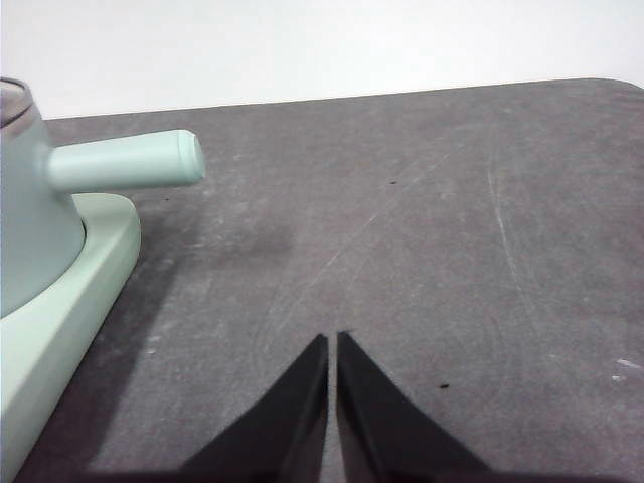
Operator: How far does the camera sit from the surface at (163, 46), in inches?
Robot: About 26in.
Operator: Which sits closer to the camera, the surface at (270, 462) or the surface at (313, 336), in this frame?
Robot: The surface at (270, 462).
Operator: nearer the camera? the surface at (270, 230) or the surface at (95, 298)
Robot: The surface at (95, 298).
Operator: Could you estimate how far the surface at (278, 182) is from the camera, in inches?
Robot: About 19in.
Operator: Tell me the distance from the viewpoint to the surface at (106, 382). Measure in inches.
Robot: About 11in.
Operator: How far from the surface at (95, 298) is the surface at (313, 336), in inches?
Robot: About 5in.
